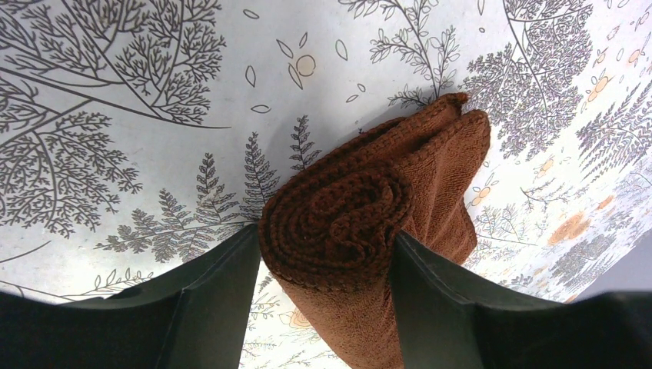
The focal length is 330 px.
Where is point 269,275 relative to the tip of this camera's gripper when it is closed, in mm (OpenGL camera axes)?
(-28, -27, -24)

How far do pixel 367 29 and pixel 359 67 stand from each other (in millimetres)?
13

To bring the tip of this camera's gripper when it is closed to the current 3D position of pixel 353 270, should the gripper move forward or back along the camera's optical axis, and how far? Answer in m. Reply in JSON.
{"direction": "back", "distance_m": 0.028}

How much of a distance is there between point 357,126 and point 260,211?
5.6cm

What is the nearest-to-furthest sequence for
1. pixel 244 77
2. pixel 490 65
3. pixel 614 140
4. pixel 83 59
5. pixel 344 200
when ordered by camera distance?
1. pixel 83 59
2. pixel 244 77
3. pixel 344 200
4. pixel 490 65
5. pixel 614 140

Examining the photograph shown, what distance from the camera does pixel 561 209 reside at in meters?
0.31

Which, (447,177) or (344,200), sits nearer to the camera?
(344,200)

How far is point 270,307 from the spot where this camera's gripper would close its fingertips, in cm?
7.2

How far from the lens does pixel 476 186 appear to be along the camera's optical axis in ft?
0.70

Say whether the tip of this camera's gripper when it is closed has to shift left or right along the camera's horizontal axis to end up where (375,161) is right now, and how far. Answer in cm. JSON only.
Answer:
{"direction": "right", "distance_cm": 2.3}

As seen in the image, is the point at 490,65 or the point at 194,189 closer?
the point at 194,189

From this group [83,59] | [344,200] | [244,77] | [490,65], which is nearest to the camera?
[83,59]

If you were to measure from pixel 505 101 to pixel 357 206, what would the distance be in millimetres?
107

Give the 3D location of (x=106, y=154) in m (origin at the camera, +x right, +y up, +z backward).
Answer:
(-0.069, 0.010, -0.102)

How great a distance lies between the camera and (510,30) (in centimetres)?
14.5

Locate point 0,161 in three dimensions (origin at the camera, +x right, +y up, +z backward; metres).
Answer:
(-0.091, 0.007, -0.091)

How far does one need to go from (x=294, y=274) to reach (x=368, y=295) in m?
0.03

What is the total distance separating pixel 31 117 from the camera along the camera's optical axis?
88mm

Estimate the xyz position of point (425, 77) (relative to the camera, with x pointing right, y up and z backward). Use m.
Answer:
(0.042, 0.047, -0.140)

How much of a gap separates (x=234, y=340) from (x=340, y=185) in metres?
0.07

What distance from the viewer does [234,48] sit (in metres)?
0.10

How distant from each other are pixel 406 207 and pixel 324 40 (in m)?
0.07

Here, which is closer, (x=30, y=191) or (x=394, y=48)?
(x=30, y=191)

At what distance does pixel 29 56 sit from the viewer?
3.18 inches

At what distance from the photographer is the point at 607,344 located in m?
0.04

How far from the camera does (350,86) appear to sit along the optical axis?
127 mm

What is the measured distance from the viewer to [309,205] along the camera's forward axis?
13.1 cm
